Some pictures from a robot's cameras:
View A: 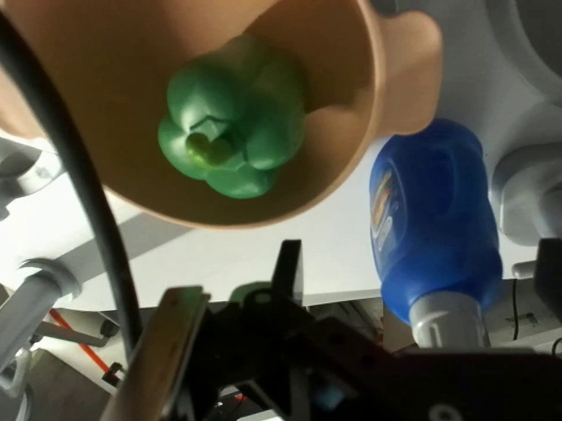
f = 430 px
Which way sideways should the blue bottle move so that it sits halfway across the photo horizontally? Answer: left
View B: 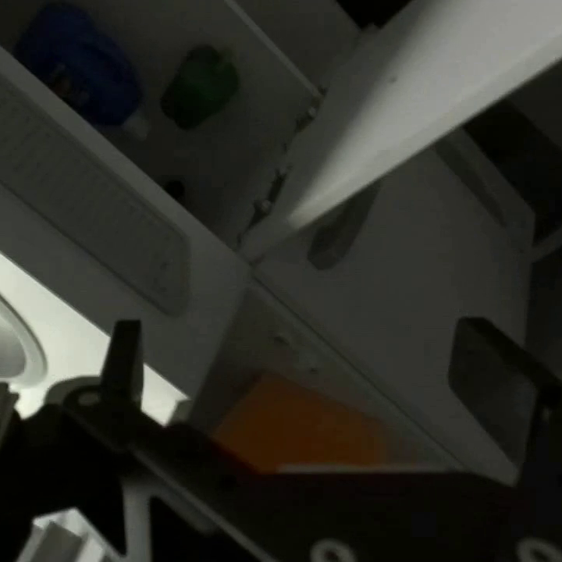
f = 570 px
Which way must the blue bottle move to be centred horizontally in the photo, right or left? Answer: right
